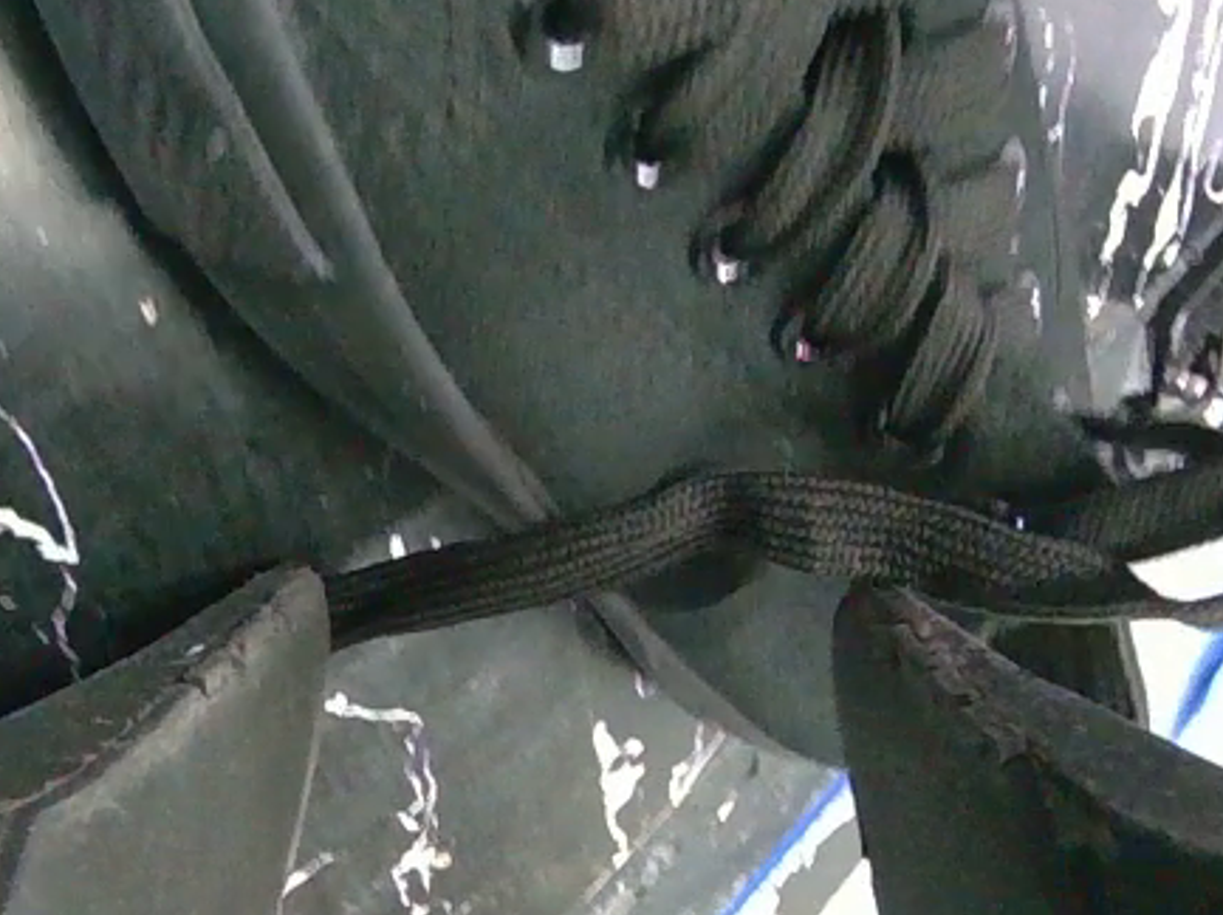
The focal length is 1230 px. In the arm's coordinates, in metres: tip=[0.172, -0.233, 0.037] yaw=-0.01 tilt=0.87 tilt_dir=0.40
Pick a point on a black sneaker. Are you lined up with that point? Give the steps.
Black sneaker: at (549, 69)
Where the gripper would land if lowered straight down: (436, 506)
Gap right in the image ≈ -0.016 m (measured in the arm's xy plane; from this camera angle, the point appears right of the landing spot)
Gap up in the image ≈ 0.068 m
Image right, in the arm's axes = (cos(yaw), sin(yaw)) = (cos(-0.01), sin(-0.01)) = (1.000, -0.010)
Image up, in the arm's axes = (-sin(yaw), cos(yaw)) = (0.010, 1.000)
Move = gap right × image right + gap up × image up = -0.016 × (1.000, -0.010) + 0.068 × (0.010, 1.000) = (-0.015, 0.068) m
Goal = tip + move = (0.172, -0.233) + (-0.015, 0.068) = (0.157, -0.165) m
Length of the move = √((-0.015)² + 0.068²) = 0.070 m
Lined up (within 0.02 m)? 0.070 ≥ 0.02, so no
